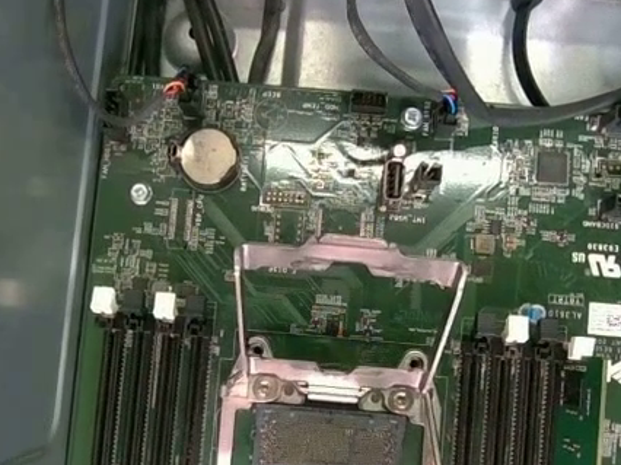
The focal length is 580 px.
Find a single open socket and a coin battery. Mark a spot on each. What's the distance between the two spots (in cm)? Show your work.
Single open socket: at (334, 440), depth ≈ 19.8 cm
Coin battery: at (207, 156), depth ≈ 20.2 cm
Gap in the image plane ≈ 10.8 cm
Depth gap = 20.2 - 19.8 = 0.4 cm
Total distance = √(gap in the image plane² + depth gap²) = √(10.8² + 0.4²) = 10.8 cm
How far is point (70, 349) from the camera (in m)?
0.200
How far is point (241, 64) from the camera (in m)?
0.226
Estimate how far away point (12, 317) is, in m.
0.163
